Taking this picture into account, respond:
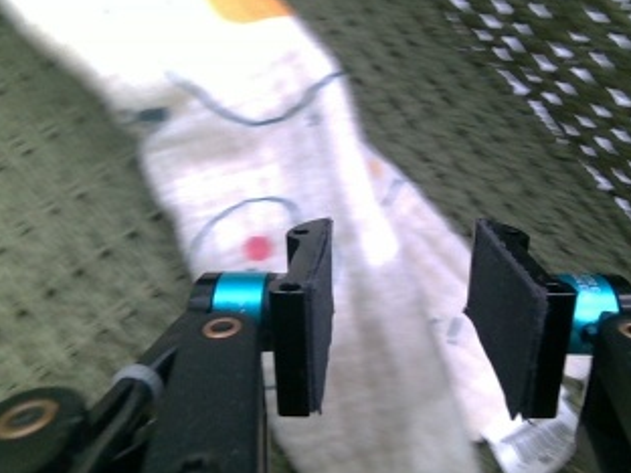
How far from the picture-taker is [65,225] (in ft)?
0.54

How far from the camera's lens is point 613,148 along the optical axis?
15.1 cm

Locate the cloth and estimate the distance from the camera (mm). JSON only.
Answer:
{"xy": [265, 144], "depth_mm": 171}

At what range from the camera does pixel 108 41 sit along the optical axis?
17.3cm

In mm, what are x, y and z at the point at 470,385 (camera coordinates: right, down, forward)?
(56, 54, 153)

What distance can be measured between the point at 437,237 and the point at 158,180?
10.6 cm

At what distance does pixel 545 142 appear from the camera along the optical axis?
0.17 meters

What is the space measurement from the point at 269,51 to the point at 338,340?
0.12 m

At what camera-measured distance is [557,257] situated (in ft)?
0.54

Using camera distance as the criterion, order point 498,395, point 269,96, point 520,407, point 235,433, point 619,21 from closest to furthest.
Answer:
1. point 235,433
2. point 520,407
3. point 619,21
4. point 498,395
5. point 269,96

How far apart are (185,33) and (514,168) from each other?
140 mm

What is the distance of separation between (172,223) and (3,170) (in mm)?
62

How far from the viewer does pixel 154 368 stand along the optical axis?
0.07m

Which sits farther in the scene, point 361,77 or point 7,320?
point 361,77

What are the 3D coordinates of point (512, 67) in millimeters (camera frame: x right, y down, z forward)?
(80, -68, 169)

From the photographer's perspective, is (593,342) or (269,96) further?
(269,96)

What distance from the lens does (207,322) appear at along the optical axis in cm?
7.3

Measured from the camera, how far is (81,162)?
0.552ft
